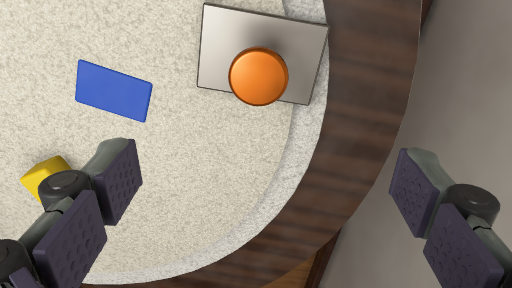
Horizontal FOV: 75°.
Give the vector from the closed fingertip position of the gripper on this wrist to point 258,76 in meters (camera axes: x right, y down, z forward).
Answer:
(-0.002, -0.068, 0.151)

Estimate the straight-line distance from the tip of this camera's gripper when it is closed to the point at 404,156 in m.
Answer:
0.055

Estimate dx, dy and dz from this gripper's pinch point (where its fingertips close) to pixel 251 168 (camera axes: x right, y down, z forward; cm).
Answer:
(-1.0, 2.3, 28.9)

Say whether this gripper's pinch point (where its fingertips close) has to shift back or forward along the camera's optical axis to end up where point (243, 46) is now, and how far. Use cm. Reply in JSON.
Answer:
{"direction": "forward", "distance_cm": 20.5}

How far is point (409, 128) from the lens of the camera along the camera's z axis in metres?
0.993

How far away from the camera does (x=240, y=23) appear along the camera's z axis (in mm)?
334

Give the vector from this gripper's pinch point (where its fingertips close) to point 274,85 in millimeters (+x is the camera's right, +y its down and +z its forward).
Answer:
(12, -61, 154)

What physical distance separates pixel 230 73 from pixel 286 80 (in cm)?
5.0

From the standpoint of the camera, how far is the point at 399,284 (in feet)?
2.991

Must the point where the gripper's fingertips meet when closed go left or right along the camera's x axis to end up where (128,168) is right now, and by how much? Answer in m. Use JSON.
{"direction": "left", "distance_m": 0.054}

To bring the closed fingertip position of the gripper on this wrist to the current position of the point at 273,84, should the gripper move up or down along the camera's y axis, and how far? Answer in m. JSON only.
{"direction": "up", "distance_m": 0.061}

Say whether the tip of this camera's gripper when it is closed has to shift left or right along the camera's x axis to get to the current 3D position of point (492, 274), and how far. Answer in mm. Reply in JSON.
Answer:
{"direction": "right", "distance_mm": 54}

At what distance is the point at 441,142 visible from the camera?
82.6 cm

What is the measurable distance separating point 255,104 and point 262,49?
50 mm

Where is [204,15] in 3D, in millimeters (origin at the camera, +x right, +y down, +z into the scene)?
(-51, -128, 331)

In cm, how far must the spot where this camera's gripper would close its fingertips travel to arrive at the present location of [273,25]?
23.3

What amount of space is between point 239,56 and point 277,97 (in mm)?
50

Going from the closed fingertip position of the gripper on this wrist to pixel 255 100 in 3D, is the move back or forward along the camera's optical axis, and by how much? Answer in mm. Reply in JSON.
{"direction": "forward", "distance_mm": 162}

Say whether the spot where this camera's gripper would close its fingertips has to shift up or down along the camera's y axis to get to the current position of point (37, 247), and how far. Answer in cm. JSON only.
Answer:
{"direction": "down", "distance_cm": 1.7}

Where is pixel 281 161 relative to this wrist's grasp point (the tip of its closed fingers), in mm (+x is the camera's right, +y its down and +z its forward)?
(29, 14, 290)
